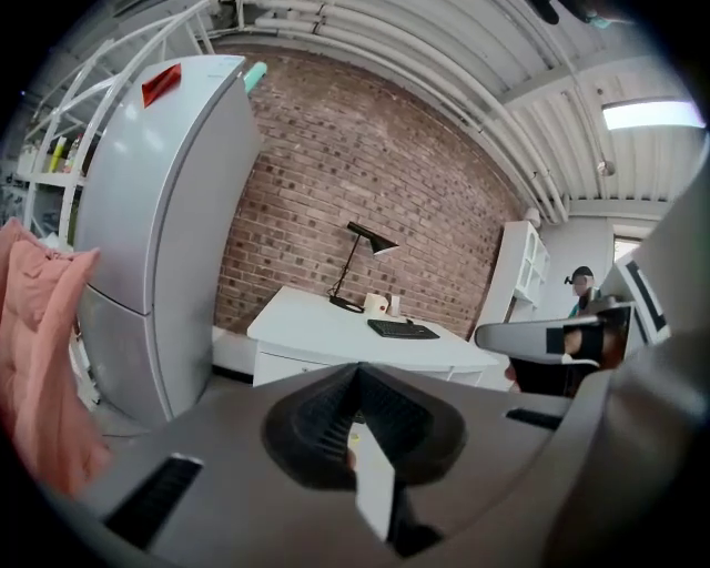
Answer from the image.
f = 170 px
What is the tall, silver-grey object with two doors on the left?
a refrigerator

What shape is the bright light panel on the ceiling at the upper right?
a long rectangle

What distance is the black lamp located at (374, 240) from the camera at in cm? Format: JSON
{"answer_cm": 84.9}

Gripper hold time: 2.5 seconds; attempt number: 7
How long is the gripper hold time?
2.5 seconds

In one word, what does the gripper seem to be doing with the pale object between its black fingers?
holding

